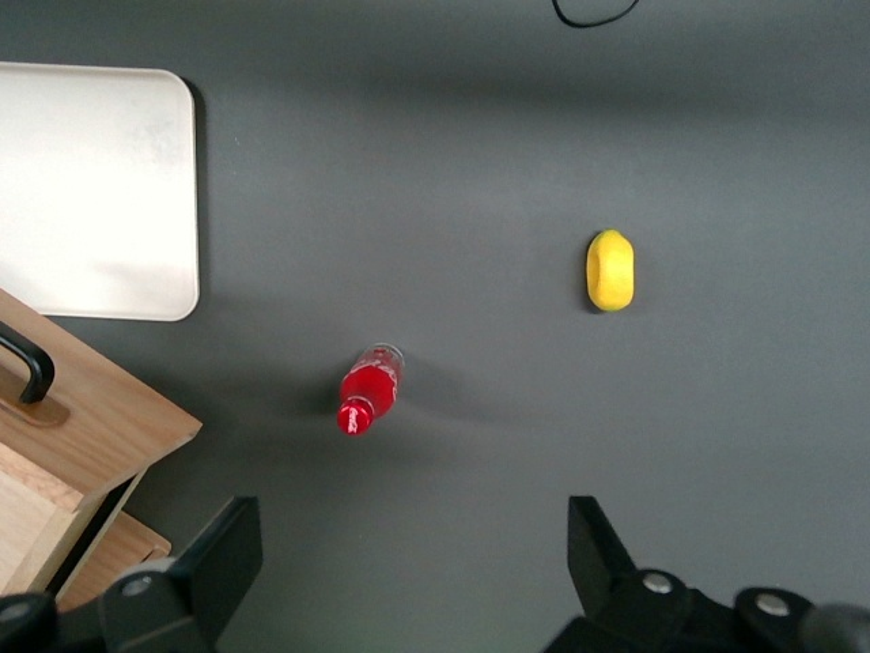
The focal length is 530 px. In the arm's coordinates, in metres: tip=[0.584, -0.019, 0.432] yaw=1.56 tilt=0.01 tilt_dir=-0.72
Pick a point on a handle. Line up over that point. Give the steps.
Handle: pixel (41, 363)
Spot straight below the gripper: (438, 319)
Error right in the picture ≈ -0.242 m
Error up in the picture ≈ 0.012 m (measured in the arm's xy plane; from this camera angle, the point appears below the landing spot)
Picture right, in the arm's axes = (cos(yaw), sin(yaw)) = (cos(1.56), sin(1.56)) = (0.011, 1.000)
Picture up, in the arm's axes = (-sin(yaw), cos(yaw)) = (-1.000, 0.011)
Move = error right * picture right + error up * picture up = -0.242 * (0.011, 1.000) + 0.012 * (-1.000, 0.011) = (-0.015, -0.242) m
New position = tip + move = (0.584, -0.019) + (-0.015, -0.242) = (0.569, -0.261) m
Length of the move = sqrt((-0.015)^2 + (-0.242)^2) = 0.242 m
Lined up before moving (within 0.02 m)? 0.242 >= 0.02, so no
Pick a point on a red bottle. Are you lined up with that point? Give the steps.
Red bottle: pixel (370, 387)
Spot straight below the gripper: (438, 319)
Error right in the picture ≈ -0.060 m
Error up in the picture ≈ -0.042 m
Picture right, in the arm's axes = (cos(yaw), sin(yaw)) = (cos(1.56), sin(1.56)) = (0.011, 1.000)
Picture up, in the arm's axes = (-sin(yaw), cos(yaw)) = (-1.000, 0.011)
Move = error right * picture right + error up * picture up = -0.060 * (0.011, 1.000) + (-0.042) * (-1.000, 0.011) = (0.041, -0.060) m
New position = tip + move = (0.584, -0.019) + (0.041, -0.060) = (0.625, -0.079) m
Length of the move = sqrt(0.041^2 + (-0.060)^2) = 0.073 m
Lined up (within 0.02 m)? 0.073 >= 0.02, so no
